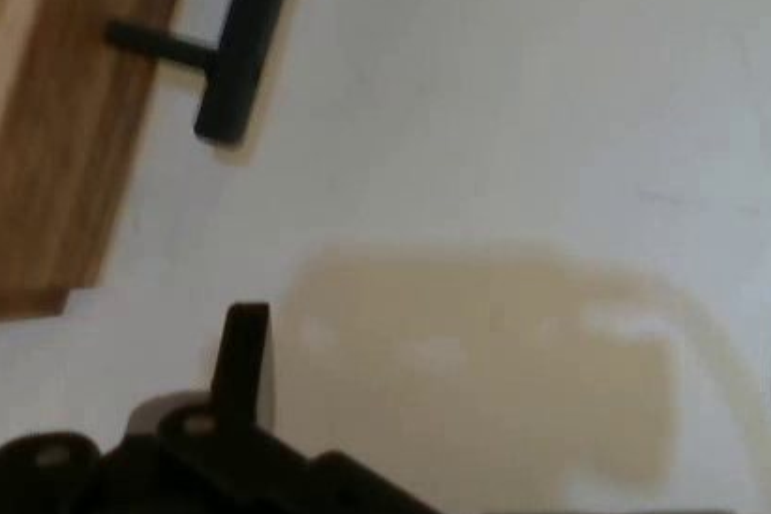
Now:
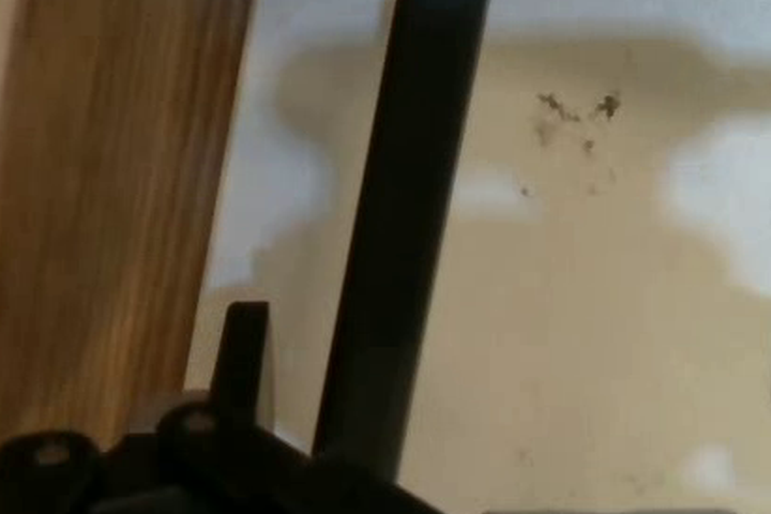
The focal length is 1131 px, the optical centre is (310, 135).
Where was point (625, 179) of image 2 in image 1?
out of view
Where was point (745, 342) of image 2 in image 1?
[485, 3]
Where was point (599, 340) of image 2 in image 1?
[407, 2]
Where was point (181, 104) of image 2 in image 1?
out of view
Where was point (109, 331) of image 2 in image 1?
out of view
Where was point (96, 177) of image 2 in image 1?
out of view
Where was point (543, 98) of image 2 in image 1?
out of view
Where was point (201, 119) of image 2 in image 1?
out of view
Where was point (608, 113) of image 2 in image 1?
out of view
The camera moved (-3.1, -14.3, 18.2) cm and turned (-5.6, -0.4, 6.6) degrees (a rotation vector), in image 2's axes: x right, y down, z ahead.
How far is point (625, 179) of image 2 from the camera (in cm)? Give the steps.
Same point in image 1: out of view, so can't triangulate
Depth ≈ 24.8 cm
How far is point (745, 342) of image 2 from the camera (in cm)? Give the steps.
Same point in image 1: (485, 3)
Lens distortion: small
Corrected for the turn = (485, 3) rotated by (5.6, 0.4, -6.6) degrees = (473, -131)
Shift in y = -131 - 342 = -473 px
Pixels from centre = -131 - 135 = -266 px
Depth = (focal length × move down - pixels from centre × move ahead) / shift = (1131 × (-14.3) - (-266) × 18.2) / (-473) = (-16173.3 - (-4841.2)) / (-473) = -11332.1 / (-473) = 24.0 cm
